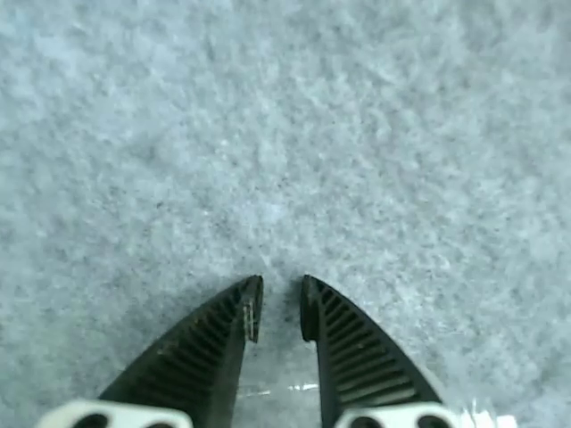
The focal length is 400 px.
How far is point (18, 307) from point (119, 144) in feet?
0.200

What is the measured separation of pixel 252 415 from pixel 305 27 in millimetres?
120

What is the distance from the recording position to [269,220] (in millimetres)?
117

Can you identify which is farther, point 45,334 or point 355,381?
point 45,334

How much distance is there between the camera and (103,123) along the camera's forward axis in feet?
0.356

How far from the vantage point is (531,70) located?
106mm

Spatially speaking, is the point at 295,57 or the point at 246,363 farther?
the point at 246,363

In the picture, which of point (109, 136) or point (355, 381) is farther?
point (109, 136)

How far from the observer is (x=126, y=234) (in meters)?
0.117

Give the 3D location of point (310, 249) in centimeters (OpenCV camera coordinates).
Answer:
(0.4, 1.0, 11.9)

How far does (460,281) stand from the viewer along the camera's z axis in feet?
0.401

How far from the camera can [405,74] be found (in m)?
0.106

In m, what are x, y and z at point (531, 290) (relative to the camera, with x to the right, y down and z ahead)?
(0.072, 0.023, 0.123)

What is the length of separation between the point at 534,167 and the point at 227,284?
0.095 meters

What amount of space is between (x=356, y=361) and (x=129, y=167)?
0.078m

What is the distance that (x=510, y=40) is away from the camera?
0.343ft

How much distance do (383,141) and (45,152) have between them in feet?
0.304

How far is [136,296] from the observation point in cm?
12.2

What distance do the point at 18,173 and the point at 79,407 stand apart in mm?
72

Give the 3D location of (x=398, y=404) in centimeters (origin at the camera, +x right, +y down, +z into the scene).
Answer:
(2.0, 3.7, 7.9)

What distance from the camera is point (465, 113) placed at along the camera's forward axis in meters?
0.109
